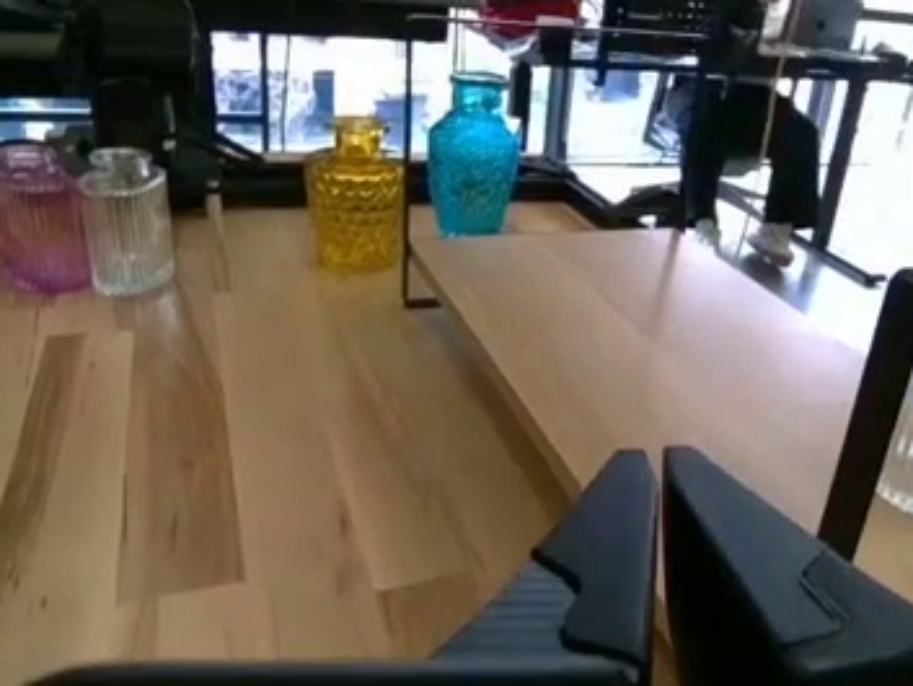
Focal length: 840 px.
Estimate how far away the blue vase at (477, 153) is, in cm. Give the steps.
Physical size: about 6.8 cm
Opposite edges: (427, 157), (515, 151)
Size in the image = sqrt((515 - 427)^2 + (157 - 151)^2) = 88 px
Depth = focal length * physical size / size in the image = 840 * 6.8 / 88 = 64.9 cm
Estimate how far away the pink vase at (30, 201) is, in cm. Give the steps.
Physical size: about 9.0 cm
Opposite edges: (20, 146), (49, 293)
Size in the image = sqrt((49 - 20)^2 + (293 - 146)^2) = 150 px
Depth = focal length * physical size / size in the image = 840 * 9.0 / 150 = 50.4 cm
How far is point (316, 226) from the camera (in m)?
0.602
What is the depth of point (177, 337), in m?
0.482
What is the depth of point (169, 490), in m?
0.359
